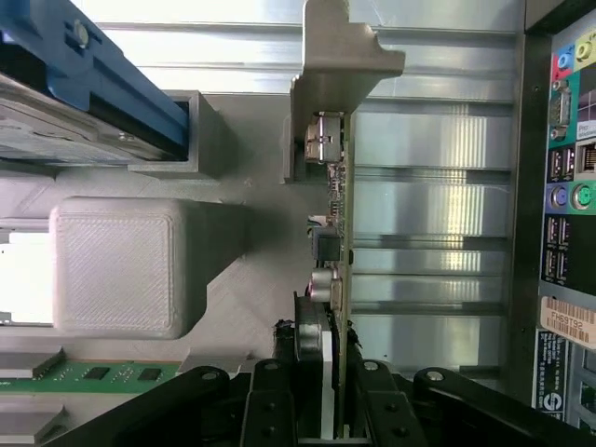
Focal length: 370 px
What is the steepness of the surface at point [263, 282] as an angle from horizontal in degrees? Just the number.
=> 0
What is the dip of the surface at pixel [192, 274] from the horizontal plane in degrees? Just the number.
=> 84
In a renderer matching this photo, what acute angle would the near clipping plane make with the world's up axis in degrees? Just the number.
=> 87
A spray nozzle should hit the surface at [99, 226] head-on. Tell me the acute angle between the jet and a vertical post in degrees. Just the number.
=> 5
